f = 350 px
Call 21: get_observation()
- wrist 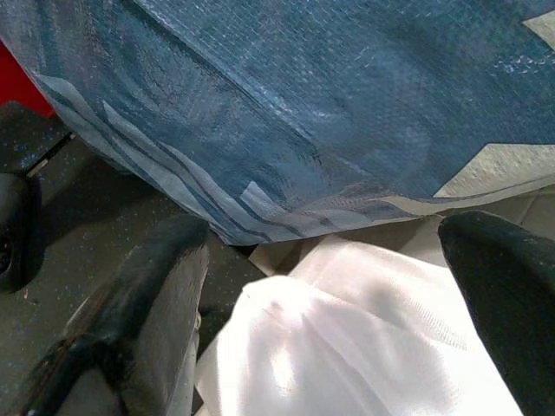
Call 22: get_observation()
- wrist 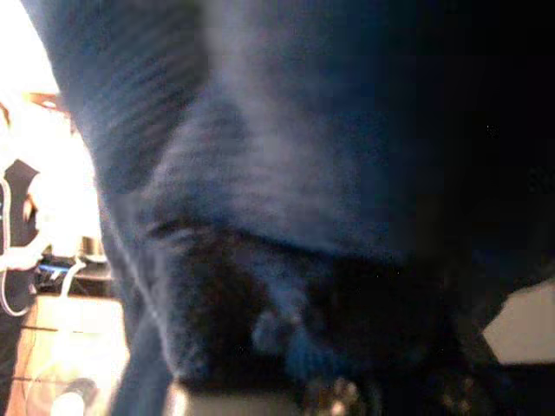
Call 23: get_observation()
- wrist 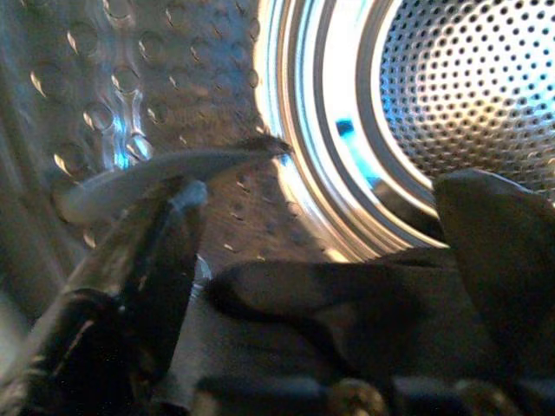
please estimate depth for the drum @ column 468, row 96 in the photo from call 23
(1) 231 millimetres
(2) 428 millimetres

2

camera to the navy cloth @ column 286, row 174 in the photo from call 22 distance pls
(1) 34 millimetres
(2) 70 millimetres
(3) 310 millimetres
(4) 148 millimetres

2

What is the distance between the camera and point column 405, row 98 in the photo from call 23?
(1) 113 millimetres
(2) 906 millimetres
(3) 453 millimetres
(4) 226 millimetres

3

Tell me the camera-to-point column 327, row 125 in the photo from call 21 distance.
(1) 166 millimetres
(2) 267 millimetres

1

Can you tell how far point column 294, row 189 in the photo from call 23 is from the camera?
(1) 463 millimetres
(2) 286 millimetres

1

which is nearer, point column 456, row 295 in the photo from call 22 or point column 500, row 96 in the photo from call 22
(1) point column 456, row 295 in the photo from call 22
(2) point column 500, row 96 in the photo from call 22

2

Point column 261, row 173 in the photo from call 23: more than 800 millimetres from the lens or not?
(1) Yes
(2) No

2

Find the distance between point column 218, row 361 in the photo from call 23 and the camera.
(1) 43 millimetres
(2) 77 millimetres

2

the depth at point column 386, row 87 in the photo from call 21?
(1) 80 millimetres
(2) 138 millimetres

2

